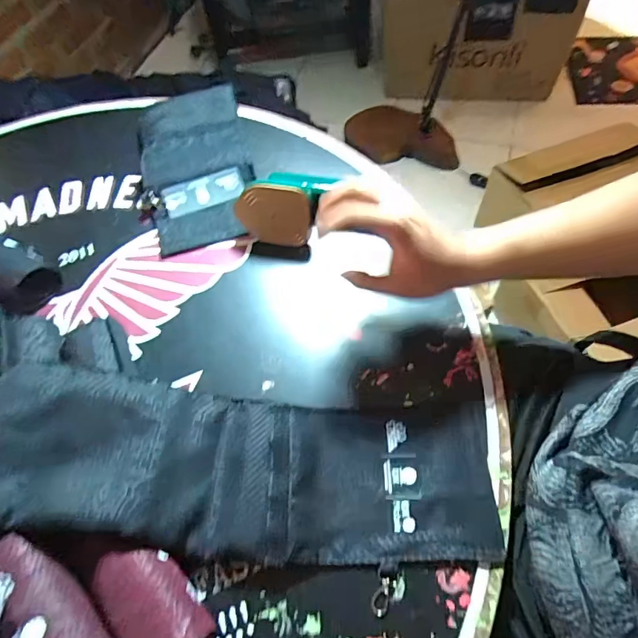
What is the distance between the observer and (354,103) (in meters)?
1.770

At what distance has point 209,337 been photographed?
0.512 metres

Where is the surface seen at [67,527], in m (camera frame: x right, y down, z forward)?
(-0.197, 0.163, 0.345)

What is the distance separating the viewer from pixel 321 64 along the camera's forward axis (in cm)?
162.1

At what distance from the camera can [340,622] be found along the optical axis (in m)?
0.363

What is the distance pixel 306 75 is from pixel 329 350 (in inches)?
60.17

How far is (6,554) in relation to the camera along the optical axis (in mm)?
332

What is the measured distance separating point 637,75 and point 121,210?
5.530 ft

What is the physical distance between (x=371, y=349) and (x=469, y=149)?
45.82 inches

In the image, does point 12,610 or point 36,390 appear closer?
point 12,610

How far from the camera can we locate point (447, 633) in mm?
356

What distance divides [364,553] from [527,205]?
0.856m

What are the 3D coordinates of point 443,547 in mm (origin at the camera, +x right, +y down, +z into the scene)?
(108, 198, 381)

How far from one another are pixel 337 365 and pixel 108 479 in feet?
0.776

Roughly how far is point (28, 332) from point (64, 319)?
71 mm

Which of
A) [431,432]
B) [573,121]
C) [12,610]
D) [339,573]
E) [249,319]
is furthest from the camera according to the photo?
[573,121]

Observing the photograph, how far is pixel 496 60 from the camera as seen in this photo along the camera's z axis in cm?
134.4

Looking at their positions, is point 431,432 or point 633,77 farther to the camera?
point 633,77

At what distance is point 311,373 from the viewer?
1.524 ft

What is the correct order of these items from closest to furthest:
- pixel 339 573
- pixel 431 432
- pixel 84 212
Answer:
pixel 339 573
pixel 431 432
pixel 84 212

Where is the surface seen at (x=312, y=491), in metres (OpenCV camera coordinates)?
(-0.006, 0.158, 0.404)

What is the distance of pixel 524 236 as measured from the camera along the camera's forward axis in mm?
399

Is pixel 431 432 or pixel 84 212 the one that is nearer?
pixel 431 432
